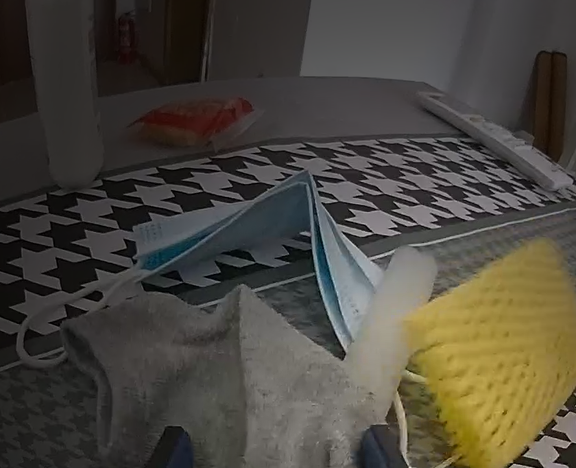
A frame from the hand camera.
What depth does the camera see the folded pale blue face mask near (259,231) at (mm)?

193

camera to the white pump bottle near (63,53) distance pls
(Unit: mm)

189

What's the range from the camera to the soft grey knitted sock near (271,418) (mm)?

109

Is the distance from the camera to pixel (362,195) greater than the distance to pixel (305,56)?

nope

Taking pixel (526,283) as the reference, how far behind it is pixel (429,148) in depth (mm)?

199

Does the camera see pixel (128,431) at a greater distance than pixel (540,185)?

nope

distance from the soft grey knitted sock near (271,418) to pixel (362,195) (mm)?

179

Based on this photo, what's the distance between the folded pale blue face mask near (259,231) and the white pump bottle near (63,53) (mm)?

145

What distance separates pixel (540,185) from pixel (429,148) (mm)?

112

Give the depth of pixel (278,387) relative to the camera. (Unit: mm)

115

